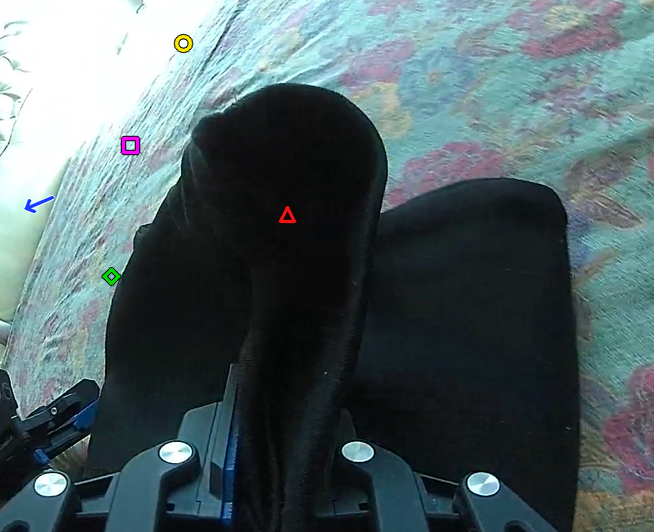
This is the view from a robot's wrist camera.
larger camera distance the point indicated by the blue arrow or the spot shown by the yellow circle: The point indicated by the blue arrow.
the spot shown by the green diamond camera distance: 49.6 cm.
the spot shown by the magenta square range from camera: 68.7 cm.
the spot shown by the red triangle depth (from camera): 10.6 cm.
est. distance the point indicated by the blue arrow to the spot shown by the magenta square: 67.1 cm.
